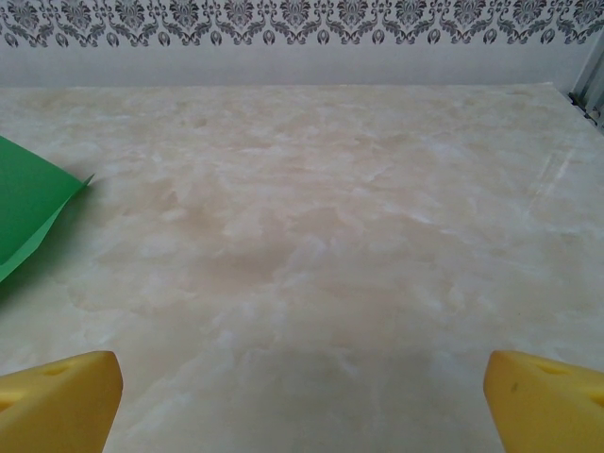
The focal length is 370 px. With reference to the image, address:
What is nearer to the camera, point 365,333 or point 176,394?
point 176,394

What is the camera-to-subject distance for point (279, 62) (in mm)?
424

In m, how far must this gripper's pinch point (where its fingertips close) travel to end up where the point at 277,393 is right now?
0.10

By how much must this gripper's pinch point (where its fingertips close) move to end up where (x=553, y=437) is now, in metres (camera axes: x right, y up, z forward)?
(0.048, -0.005, -0.022)

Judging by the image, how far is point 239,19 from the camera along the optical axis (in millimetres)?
397

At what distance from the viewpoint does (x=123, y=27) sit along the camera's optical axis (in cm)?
40.7

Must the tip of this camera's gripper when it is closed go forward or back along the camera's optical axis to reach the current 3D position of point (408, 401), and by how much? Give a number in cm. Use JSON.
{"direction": "forward", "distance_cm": 8.0}

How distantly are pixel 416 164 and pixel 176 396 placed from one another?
241mm

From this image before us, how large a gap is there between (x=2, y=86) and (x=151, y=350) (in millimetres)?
459

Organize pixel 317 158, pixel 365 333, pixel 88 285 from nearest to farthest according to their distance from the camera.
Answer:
pixel 365 333, pixel 88 285, pixel 317 158

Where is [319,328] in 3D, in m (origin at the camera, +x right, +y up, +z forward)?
(0.009, -0.053, 0.201)

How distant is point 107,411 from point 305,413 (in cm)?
10.4

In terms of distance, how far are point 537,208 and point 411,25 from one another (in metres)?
0.25

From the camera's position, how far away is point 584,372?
3.04 inches

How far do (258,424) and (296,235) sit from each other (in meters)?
0.12

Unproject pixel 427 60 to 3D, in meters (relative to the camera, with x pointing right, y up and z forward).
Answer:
(0.141, 0.191, 0.414)

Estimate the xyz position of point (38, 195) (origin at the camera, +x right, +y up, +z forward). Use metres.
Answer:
(-0.185, 0.024, 0.257)

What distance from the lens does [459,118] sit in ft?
1.17

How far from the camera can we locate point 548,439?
0.237ft

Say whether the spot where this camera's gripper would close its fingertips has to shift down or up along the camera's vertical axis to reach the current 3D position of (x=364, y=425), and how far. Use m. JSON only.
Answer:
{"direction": "down", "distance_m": 0.053}

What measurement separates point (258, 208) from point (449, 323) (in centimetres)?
14.9

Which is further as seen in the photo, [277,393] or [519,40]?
[519,40]

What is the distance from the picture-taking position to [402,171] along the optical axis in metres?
0.30

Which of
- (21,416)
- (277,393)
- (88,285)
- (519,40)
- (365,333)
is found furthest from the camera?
(519,40)

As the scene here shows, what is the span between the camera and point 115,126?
1.183 feet

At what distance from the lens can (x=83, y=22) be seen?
0.41 metres

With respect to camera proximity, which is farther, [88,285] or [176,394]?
[88,285]
